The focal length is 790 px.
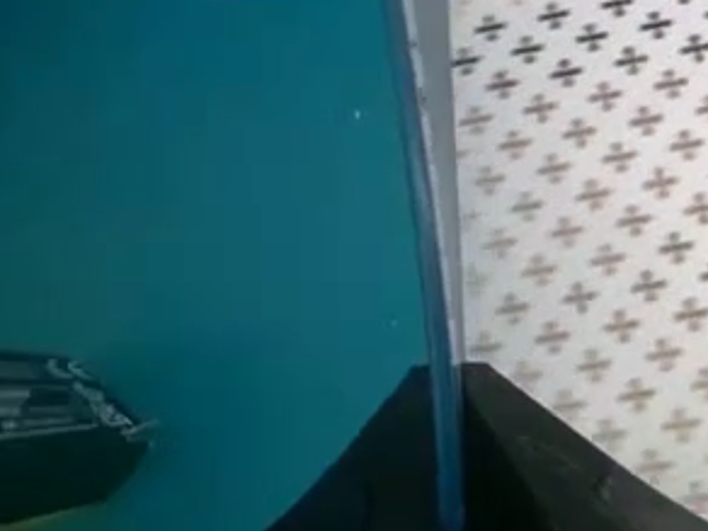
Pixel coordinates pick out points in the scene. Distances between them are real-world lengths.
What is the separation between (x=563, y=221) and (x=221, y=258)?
79 millimetres

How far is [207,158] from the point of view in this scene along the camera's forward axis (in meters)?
0.165

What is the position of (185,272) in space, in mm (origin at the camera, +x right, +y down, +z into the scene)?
(-35, 2, 165)

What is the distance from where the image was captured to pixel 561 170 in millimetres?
185

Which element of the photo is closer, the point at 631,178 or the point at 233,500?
the point at 233,500

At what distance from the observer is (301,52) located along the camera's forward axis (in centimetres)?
15.7

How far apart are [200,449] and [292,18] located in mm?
89

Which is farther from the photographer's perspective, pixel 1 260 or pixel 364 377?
pixel 1 260

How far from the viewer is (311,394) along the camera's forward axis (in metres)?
0.148

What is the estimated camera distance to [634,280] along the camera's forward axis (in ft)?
0.580

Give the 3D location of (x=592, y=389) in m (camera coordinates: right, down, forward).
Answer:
(0.053, 0.028, 0.174)

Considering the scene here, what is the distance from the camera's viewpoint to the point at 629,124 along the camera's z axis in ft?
0.605

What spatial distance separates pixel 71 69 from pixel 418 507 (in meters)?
0.151

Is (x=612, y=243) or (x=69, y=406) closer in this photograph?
(x=69, y=406)

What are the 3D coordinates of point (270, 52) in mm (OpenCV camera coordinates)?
(-17, -44, 161)

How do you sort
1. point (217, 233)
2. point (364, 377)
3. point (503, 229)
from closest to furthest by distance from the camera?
point (364, 377), point (217, 233), point (503, 229)

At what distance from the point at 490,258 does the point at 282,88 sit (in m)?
0.063

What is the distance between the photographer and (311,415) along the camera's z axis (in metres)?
0.147

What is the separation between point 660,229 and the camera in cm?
17.8

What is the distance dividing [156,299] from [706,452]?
0.402 feet

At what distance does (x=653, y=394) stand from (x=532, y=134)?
6.7 cm

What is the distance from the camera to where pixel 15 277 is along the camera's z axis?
185mm

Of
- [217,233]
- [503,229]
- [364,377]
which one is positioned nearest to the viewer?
[364,377]
